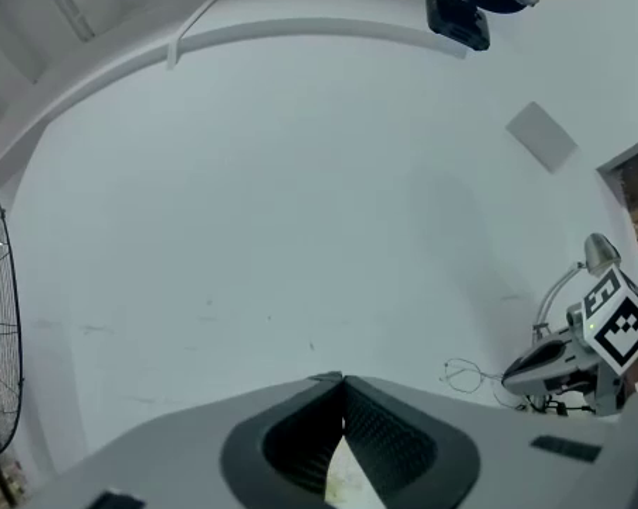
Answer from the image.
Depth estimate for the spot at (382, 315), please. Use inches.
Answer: 14.7
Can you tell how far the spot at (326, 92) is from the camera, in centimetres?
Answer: 53.3
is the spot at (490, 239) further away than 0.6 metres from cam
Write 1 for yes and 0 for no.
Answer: 0
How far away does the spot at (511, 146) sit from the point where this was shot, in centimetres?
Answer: 49.8
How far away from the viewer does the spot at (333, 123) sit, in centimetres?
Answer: 49.8
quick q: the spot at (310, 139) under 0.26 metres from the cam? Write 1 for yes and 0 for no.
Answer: 0
